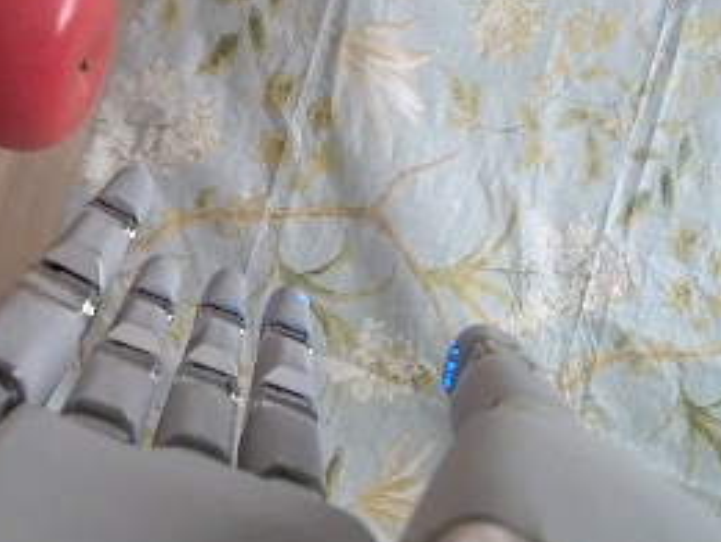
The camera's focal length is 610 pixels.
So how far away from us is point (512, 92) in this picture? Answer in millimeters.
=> 629
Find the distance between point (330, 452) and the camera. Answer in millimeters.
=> 571
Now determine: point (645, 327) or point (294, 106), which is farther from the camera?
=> point (645, 327)
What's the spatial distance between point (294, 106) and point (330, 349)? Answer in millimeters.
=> 209
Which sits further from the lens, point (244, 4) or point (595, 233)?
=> point (595, 233)
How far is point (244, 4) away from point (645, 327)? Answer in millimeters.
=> 483
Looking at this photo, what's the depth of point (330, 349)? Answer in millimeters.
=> 575
